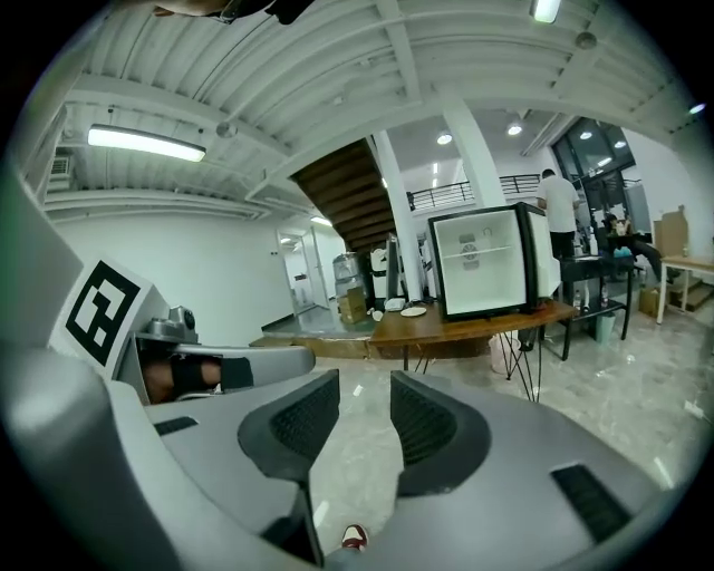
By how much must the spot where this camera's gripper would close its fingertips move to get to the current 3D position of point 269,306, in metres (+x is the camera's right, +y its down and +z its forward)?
(-3.031, 0.458, 5.223)

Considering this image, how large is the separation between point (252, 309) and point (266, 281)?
1076 millimetres

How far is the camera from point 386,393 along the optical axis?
218.3 centimetres

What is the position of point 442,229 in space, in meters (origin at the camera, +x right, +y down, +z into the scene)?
(0.586, -0.435, 1.071)

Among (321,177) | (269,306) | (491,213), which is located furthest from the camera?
(269,306)

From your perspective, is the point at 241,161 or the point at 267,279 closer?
the point at 241,161

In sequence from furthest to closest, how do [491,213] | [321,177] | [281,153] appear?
1. [321,177]
2. [281,153]
3. [491,213]

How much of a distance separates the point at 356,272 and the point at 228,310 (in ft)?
12.540

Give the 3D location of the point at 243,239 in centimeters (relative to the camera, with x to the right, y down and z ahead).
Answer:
(-368.2, -166.7, 466.2)

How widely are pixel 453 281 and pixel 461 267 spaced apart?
123 millimetres

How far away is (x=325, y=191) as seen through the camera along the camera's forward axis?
4253 mm

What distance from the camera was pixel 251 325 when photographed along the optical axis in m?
4.641

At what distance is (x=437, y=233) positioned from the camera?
1.082 metres

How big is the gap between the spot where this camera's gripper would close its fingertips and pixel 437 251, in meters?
1.190

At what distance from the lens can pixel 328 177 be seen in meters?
3.819

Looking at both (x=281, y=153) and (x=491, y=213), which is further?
(x=281, y=153)

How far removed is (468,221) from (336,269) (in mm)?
3999

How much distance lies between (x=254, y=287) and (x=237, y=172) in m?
3.348

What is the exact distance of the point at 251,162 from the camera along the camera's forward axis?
287.0 centimetres

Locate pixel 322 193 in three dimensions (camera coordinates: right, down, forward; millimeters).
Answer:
(-1008, -2758, 4308)

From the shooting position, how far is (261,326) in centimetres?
495.5

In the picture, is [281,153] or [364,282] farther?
[364,282]

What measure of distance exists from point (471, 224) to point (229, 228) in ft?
19.389

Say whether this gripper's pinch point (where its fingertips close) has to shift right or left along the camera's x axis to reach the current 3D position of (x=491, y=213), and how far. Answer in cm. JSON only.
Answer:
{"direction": "right", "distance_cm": 92.0}

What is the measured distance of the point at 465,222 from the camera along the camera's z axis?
1023 millimetres

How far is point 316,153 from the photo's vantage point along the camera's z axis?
287.9cm

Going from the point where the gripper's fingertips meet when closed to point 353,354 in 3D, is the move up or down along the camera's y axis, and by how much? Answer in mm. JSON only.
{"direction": "down", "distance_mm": 1199}
